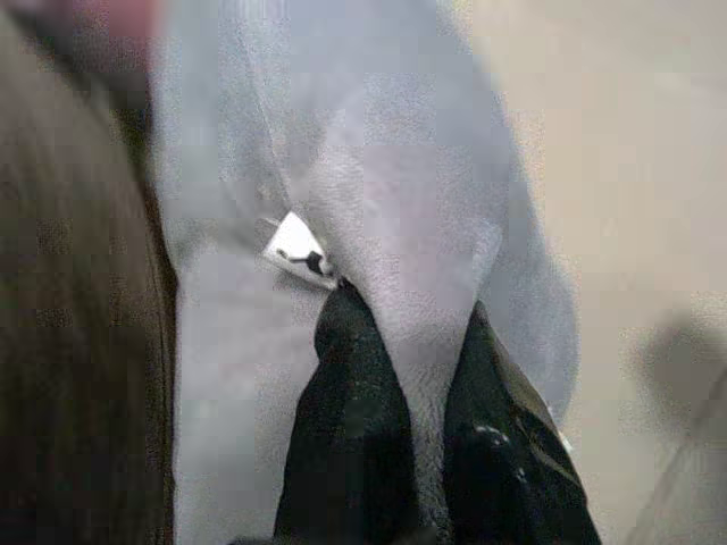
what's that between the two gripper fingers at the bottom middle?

it's a pinched fold of soft light grey fabric.

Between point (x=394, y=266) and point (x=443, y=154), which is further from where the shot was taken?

Point (x=443, y=154).

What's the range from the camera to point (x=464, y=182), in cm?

9.2 centimeters.

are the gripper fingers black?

yes, they are

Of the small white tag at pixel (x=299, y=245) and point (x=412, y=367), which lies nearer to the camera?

Point (x=412, y=367).

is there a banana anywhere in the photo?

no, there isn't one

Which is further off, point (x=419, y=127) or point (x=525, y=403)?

Point (x=419, y=127).

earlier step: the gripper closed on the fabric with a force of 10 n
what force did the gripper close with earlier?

10 n

